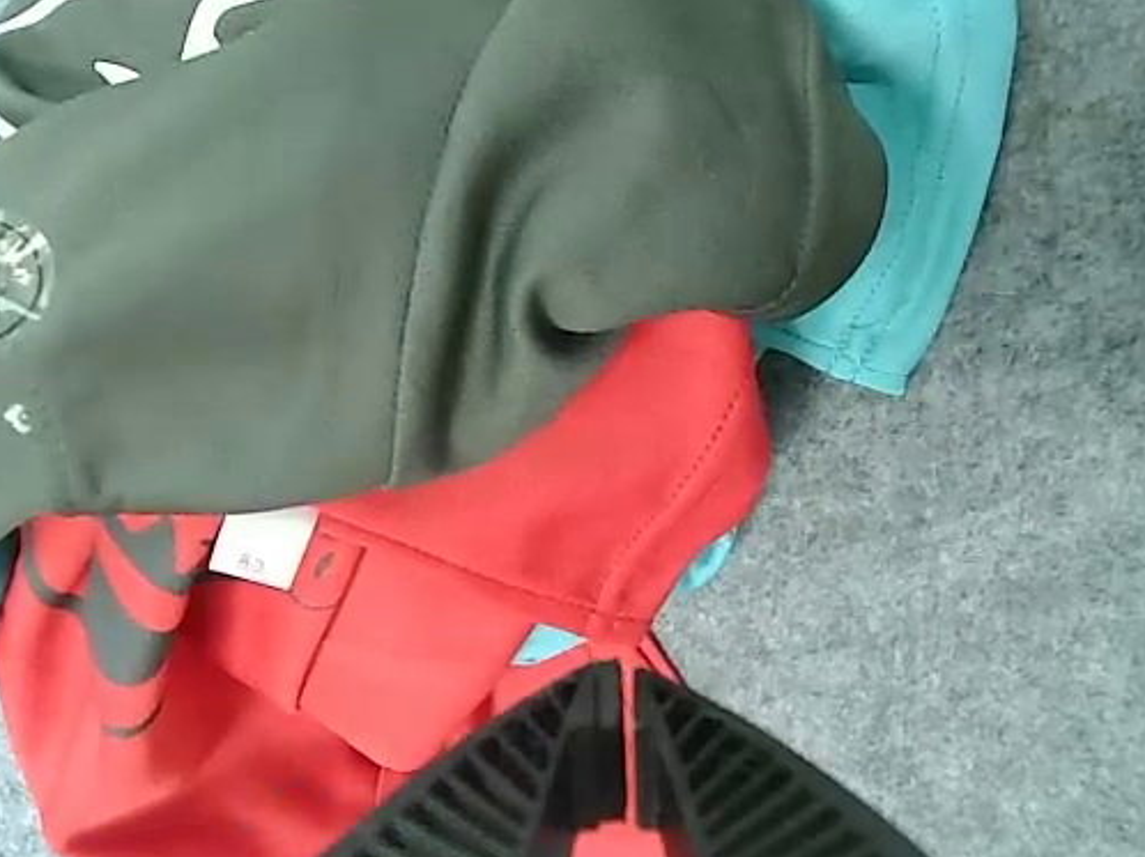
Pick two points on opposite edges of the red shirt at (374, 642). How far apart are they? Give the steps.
True span: about 16.6 cm
Edge pixels: (19, 758), (737, 525)
Span in pixels = sqrt((737 - 19)^2 + (758 - 525)^2) = 755 px
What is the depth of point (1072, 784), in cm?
25.0
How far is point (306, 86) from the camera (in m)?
0.164
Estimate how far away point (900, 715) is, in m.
0.256
